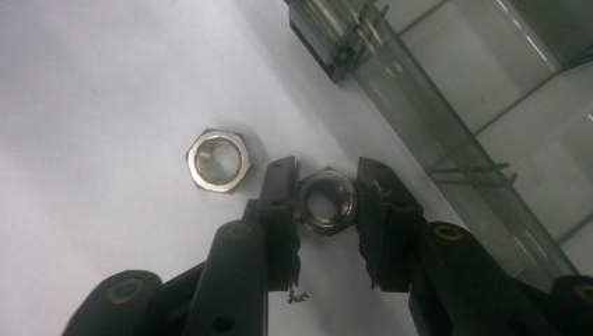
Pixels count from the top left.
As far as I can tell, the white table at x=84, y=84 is 11.1 cm from the camera.
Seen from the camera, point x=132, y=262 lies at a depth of 10.9 cm.
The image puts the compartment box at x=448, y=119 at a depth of 7.2 cm.
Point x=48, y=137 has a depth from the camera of 11.1 cm.
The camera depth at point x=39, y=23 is 11.2 cm.
